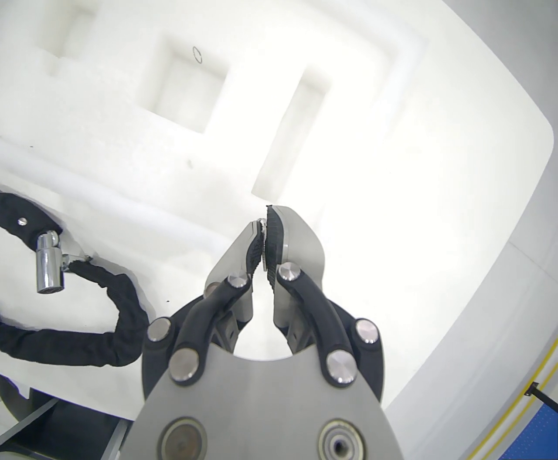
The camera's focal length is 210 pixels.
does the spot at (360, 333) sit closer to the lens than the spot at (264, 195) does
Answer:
yes
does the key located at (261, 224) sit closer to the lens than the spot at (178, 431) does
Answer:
no
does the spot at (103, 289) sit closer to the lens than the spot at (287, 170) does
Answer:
no
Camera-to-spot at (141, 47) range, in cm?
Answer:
13.8 centimetres
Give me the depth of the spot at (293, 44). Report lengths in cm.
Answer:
14.9 centimetres
